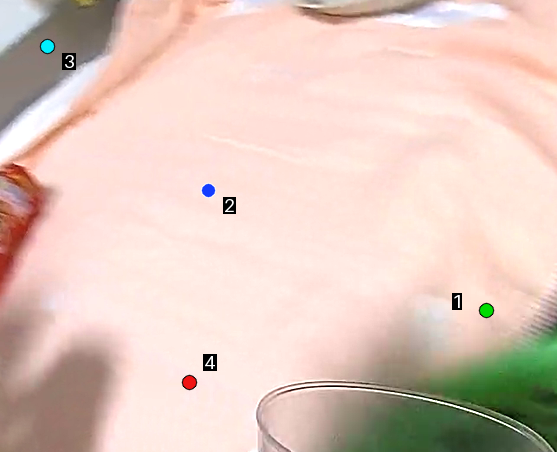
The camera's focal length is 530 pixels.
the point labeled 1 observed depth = 22.0cm
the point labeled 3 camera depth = 55.8cm
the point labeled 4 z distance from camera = 23.0cm
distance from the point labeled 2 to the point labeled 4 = 13.5cm
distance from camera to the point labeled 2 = 32.9cm
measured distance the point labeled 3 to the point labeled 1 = 55.8cm
